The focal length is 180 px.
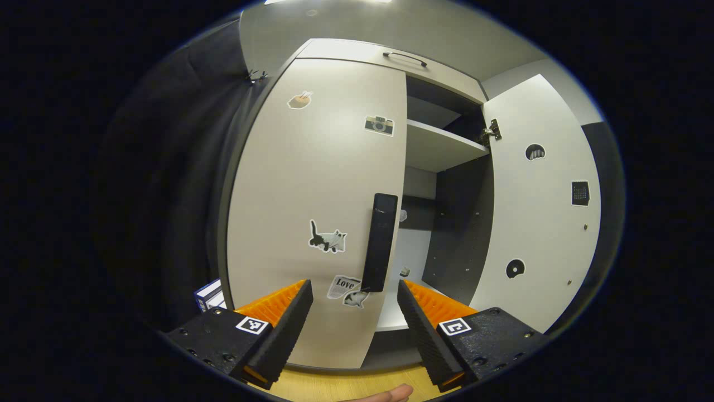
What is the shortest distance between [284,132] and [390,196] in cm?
18.5

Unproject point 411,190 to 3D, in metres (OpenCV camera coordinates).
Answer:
(0.187, -0.049, 0.579)

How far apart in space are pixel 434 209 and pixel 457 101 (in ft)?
1.34

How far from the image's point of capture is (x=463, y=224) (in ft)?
1.36

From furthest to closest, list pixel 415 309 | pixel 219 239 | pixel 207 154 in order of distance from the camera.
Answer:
pixel 207 154 > pixel 219 239 > pixel 415 309

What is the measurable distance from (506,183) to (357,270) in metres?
0.34

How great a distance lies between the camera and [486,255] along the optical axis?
302 mm

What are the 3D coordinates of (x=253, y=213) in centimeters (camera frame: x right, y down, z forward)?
(-14.2, 1.6, 21.7)

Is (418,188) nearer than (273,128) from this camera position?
No

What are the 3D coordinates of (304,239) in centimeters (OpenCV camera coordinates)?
(-6.9, 5.4, 22.8)

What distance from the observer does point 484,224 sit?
33.1cm

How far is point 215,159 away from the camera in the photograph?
0.55m

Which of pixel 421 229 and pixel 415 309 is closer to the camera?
pixel 415 309

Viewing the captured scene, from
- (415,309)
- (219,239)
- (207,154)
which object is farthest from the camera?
(207,154)

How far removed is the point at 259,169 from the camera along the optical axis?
0.22m

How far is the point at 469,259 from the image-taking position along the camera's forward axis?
1.180 ft

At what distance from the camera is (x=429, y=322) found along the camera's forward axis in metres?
0.07

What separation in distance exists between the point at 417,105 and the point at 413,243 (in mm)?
503

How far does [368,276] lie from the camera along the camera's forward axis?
208 millimetres

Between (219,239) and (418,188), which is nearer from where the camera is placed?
(219,239)

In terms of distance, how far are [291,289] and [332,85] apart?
34.2 cm

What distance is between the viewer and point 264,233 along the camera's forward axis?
8.61 inches

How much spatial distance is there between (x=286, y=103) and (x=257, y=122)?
0.06 metres
